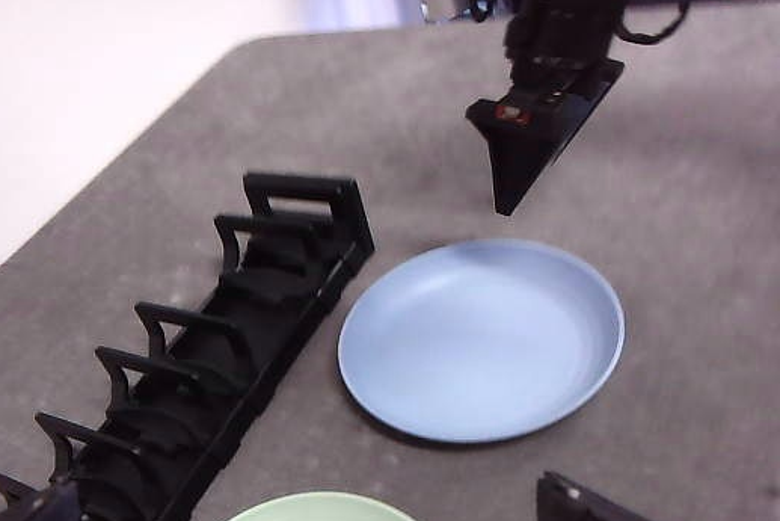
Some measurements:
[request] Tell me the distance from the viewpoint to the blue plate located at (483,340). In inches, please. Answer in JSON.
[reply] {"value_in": 20.2}
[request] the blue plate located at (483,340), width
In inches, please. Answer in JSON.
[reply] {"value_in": 7.8}
